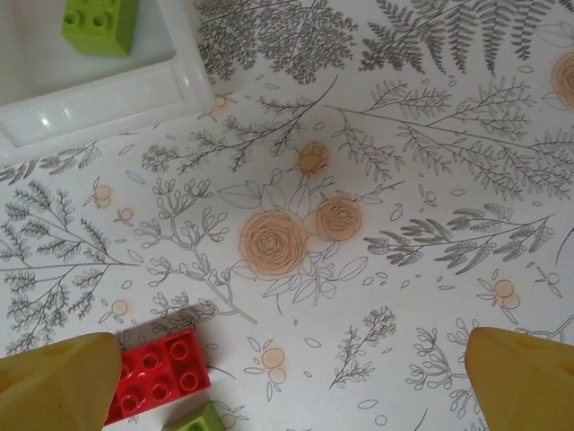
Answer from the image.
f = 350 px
Give me the side offset to the white tray near (x=65, y=98), measured from the fingertips. Answer in mm. Answer in JSON. Count right as positive. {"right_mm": -112}
Along the gripper's pointing direction, how far is the fingertip plane from the white tray near (x=65, y=98) in mm? Answer in JSON. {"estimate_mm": 111}
